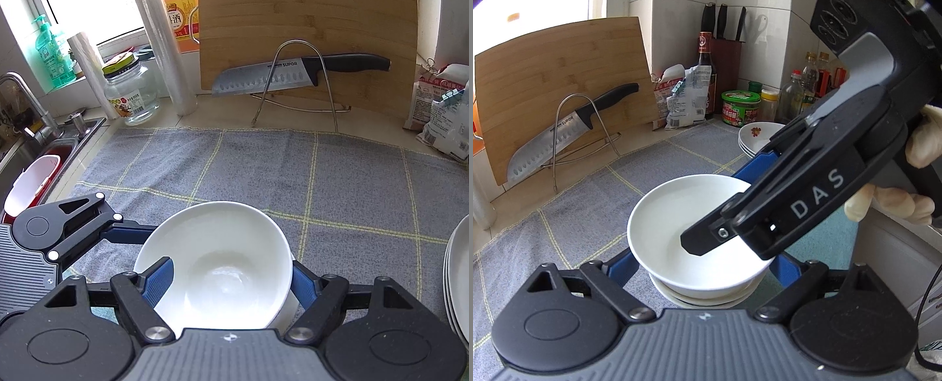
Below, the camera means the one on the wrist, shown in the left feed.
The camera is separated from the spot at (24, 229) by 11.8 cm.
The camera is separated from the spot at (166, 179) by 35.2 cm.
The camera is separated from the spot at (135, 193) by 35.1 cm.
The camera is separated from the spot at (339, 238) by 25.6 cm.
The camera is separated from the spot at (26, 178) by 51.1 cm.
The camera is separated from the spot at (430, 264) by 20.7 cm.
